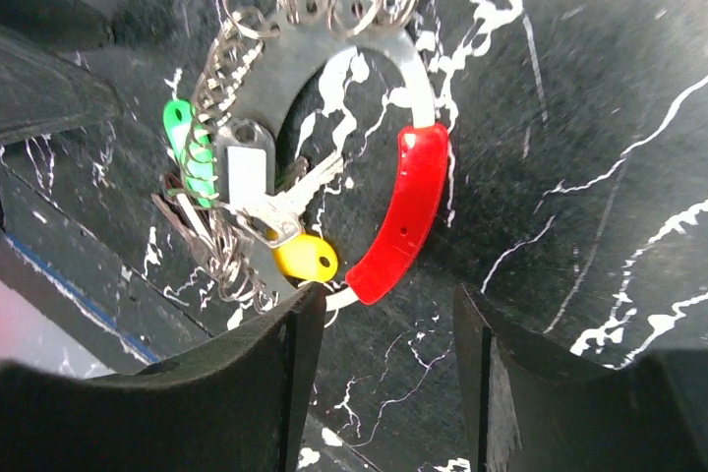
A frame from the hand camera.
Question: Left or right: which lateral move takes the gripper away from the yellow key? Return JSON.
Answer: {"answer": "right"}

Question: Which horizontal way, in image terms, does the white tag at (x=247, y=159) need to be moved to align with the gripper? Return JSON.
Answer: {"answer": "right"}

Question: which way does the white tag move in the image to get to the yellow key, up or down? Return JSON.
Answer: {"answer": "down"}

